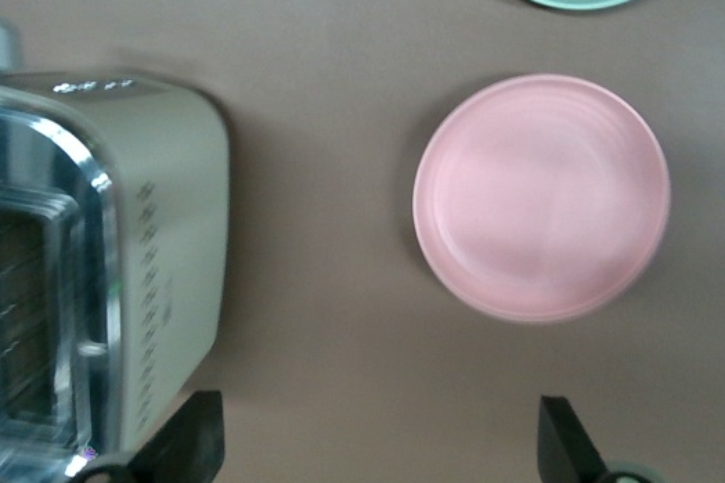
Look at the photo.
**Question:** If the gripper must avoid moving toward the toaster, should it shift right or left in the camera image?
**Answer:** right

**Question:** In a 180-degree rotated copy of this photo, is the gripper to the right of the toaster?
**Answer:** no

